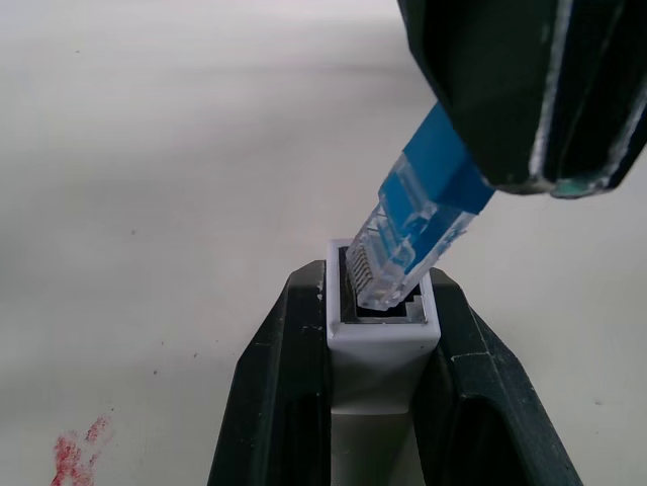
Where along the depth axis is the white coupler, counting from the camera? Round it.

6 cm

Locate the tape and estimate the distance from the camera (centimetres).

No tape in view, so I can't say.

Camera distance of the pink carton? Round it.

I can't tell, because I don't see any pink carton.

